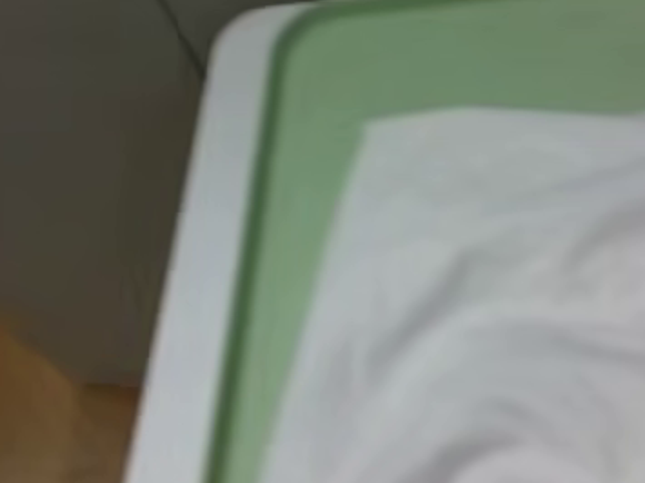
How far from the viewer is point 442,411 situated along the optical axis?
487 mm

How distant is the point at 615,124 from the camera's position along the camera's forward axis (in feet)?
1.737

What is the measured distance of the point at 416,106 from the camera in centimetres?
57.8

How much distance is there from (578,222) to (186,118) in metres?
0.371

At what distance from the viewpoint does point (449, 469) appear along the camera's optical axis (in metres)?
0.474

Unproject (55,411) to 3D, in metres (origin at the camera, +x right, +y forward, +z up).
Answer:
(-0.351, 1.487, -0.222)

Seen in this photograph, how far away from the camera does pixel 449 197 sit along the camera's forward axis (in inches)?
21.28

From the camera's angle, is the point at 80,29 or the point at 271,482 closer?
the point at 271,482

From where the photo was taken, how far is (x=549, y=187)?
0.526 metres

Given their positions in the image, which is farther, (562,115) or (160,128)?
(160,128)

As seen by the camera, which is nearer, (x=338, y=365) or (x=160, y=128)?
(x=338, y=365)

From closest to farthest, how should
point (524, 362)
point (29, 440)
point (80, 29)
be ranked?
point (524, 362) < point (80, 29) < point (29, 440)

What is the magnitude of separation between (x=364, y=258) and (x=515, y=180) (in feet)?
0.271

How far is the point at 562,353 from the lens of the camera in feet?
1.587

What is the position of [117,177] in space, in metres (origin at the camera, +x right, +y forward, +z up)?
(-0.166, 0.896, 0.052)

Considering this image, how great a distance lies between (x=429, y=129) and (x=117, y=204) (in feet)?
1.444

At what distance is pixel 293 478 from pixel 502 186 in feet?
0.557

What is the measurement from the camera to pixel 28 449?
147.3 centimetres

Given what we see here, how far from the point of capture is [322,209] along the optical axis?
1.845ft

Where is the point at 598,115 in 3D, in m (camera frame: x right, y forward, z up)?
(0.135, 0.536, 0.062)

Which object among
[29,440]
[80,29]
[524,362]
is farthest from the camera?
[29,440]

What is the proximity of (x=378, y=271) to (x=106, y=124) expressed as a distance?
0.359m

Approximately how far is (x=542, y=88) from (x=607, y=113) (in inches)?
1.47
